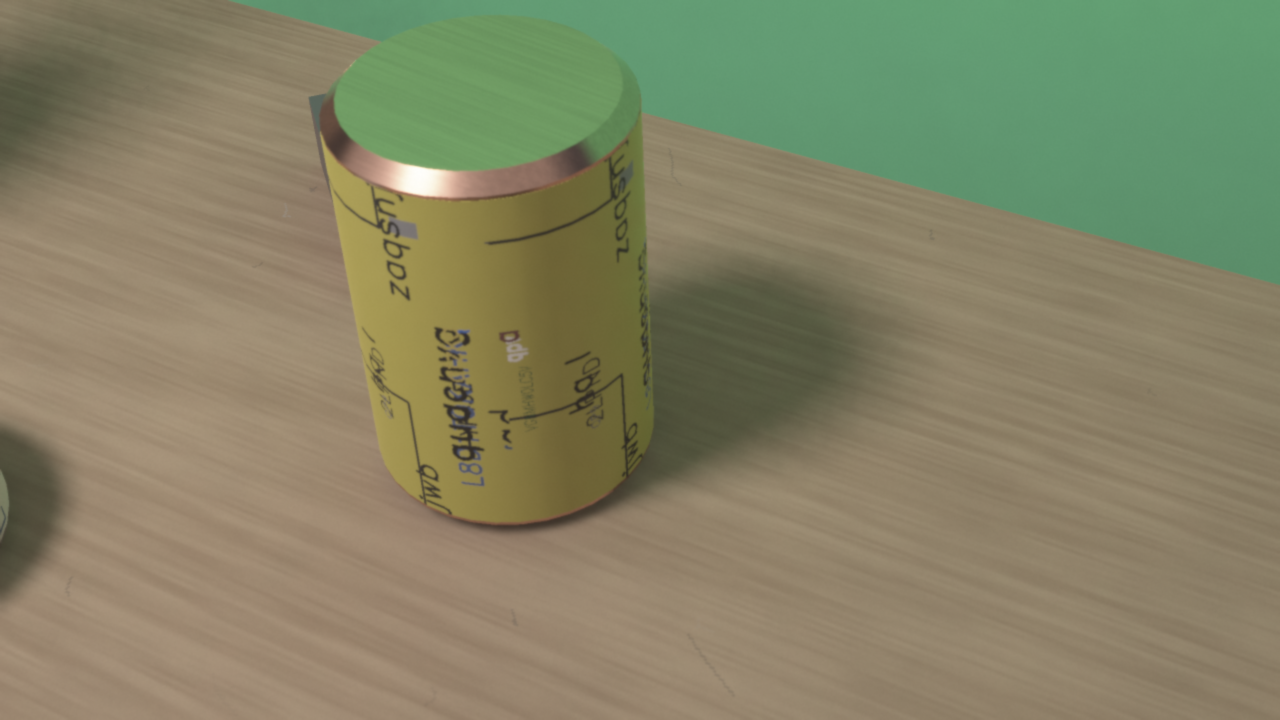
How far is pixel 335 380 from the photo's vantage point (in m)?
0.480

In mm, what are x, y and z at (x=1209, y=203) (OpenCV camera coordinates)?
(201, -55, 599)

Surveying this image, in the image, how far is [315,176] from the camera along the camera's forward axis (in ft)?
1.823

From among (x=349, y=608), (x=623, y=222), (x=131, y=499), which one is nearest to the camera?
(x=623, y=222)

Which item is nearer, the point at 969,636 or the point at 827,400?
the point at 969,636

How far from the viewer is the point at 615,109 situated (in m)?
0.379

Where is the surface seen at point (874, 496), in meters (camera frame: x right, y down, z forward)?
(0.061, 0.035, 0.439)

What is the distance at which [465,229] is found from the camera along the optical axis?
0.368 metres

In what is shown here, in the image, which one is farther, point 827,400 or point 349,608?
point 827,400

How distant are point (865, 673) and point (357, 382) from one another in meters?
0.170

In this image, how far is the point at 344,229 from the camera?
0.392 metres

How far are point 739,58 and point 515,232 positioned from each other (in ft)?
1.023

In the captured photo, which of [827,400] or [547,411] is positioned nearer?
[547,411]

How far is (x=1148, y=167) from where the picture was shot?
60.2cm

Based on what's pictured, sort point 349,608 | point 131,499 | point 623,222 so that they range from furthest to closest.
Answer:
point 131,499 → point 349,608 → point 623,222

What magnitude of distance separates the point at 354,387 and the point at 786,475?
125mm

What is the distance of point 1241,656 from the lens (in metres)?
0.396

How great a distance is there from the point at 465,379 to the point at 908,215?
187 millimetres

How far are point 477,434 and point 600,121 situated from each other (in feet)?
0.276

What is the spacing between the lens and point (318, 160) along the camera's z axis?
1.845 feet

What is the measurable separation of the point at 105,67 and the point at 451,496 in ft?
0.897

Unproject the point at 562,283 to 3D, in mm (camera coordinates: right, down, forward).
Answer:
(-18, -17, 384)

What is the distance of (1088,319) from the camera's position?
48.9cm
